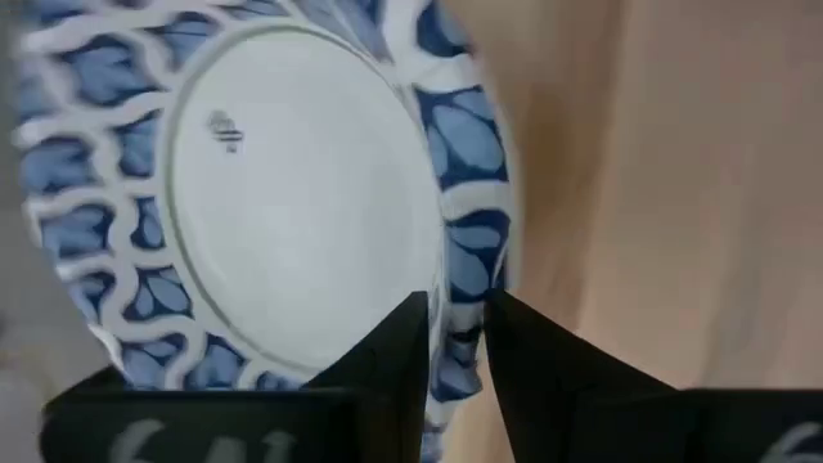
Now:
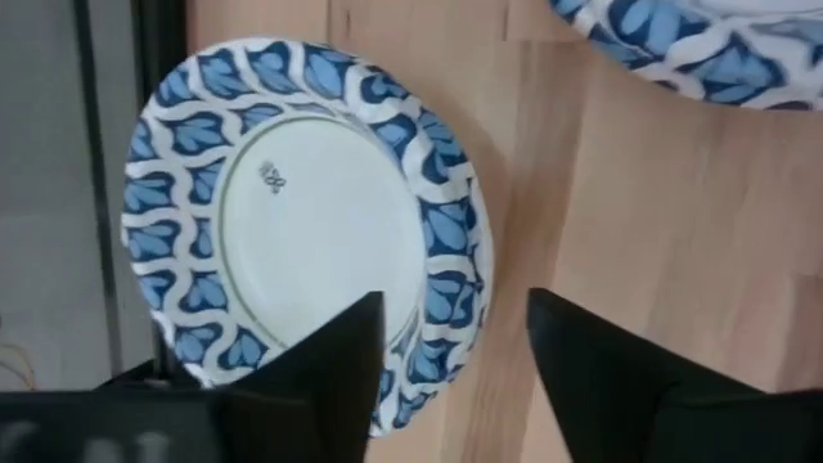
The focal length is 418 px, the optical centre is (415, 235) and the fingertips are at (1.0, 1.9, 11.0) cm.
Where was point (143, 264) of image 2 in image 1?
[68, 265]
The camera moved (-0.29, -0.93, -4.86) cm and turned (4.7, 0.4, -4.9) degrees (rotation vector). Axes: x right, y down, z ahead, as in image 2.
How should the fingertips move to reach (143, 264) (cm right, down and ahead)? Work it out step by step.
In image 1: (68, 265)
Lens distortion: small
Corrected for the turn = (68, 265) rotated by (-4.7, -0.4, 4.9) degrees = (58, 270)
Shift in x = 58 − 143 = -85 px
Pixels from centre = 58 − 415 = -357 px
Depth = (focal length × move right − pixels from centre × move ahead) ÷ shift = (418 × (-0.29) − (-357) × (-4.86)) ÷ (-85) = (-121.22 − 1735.02) ÷ (-85) = -1856.24 ÷ (-85) = 21.8 cm
Right of the camera = (x − centre x) × depth ÷ focal length = (143 − 415) × 21.8 ÷ 418 = -14.2 cm
Down from the camera = (y − centre y) × depth ÷ focal length = (264 − 235) × 21.8 ÷ 418 = 1.5 cm
Offset = (right, down, depth) − fingertips = (-14.2, 1.5, 21.8) − (1.0, 1.9, 11.0) = (-15.2, -0.4, 10.8) cm
Between the fingers? no
